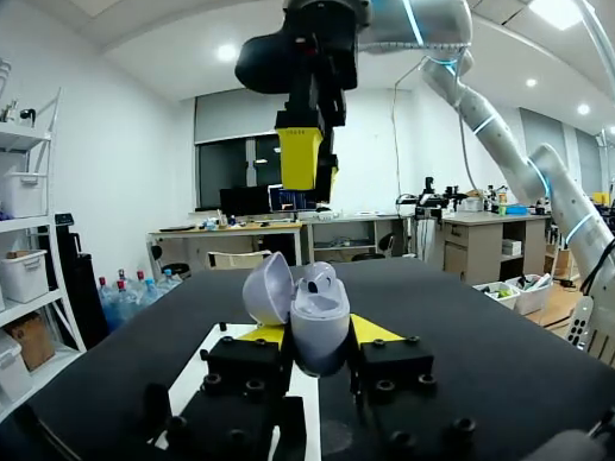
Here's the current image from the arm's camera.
Q1. Assess if point (x=177, y=240) is at a larger distance from the camera than the case located at (x=315, y=315). Return a boolean.
A1. true

Q2. What depth would a depth sensor at the camera report for point (x=431, y=225) (feet)?
A2. I'd estimate 7.0 ft.

Q3. What's the straight distance from the case located at (x=315, y=315) over to point (x=344, y=144) (feet)?
A3. Around 10.0 ft.

Q4. how far is point (x=190, y=101) from point (x=296, y=368) in real life
[feet]
A4. approx 12.0 ft

